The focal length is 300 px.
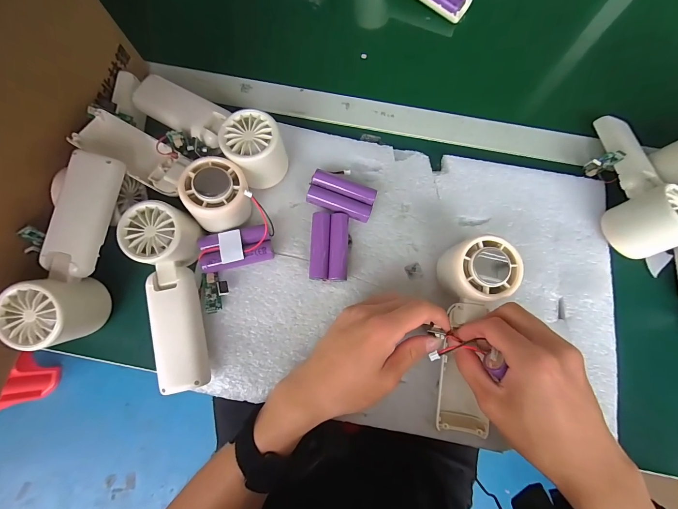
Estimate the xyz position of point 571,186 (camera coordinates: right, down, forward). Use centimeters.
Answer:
(25.2, -7.4, 32.3)

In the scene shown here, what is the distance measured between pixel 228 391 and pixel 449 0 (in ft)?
1.72

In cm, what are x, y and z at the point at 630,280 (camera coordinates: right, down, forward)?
(29.1, 2.6, 29.8)

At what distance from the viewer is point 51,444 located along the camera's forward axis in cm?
89.4

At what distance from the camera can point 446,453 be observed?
1.371 ft

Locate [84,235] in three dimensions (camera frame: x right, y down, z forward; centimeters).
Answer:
(-21.4, -1.6, 25.0)

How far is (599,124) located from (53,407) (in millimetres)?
1455

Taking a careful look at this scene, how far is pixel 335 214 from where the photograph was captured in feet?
0.97

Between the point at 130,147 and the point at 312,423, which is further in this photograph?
the point at 130,147

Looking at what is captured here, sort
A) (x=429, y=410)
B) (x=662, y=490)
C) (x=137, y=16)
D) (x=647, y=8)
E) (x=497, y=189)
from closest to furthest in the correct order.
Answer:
(x=429, y=410) → (x=497, y=189) → (x=647, y=8) → (x=662, y=490) → (x=137, y=16)

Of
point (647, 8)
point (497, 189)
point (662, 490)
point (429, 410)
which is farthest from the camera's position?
point (662, 490)

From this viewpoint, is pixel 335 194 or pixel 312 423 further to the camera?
pixel 335 194

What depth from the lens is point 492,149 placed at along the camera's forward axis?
34.3cm

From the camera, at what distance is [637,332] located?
0.940 feet

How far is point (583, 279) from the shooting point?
0.961 ft

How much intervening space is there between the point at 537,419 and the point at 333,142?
29.8 cm

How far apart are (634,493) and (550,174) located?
27.8 cm

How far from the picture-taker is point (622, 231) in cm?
28.6

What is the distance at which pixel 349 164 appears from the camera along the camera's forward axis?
0.33 metres

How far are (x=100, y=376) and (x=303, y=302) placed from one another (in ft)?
3.51

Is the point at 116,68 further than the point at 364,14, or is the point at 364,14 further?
the point at 364,14

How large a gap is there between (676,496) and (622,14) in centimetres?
96.1

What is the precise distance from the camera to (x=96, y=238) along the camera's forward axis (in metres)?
0.26
